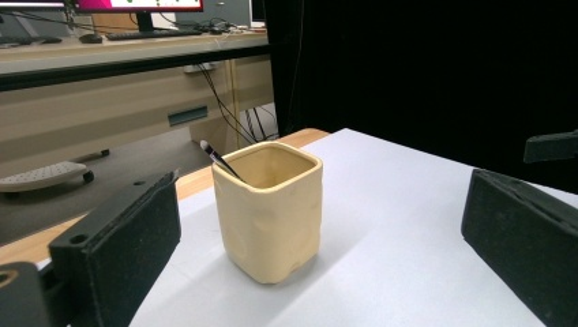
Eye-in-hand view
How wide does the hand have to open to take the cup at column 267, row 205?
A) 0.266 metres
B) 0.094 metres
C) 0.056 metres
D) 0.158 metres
B)
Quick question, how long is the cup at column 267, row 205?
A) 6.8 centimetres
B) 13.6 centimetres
B)
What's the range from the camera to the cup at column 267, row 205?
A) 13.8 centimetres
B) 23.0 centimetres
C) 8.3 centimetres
B)
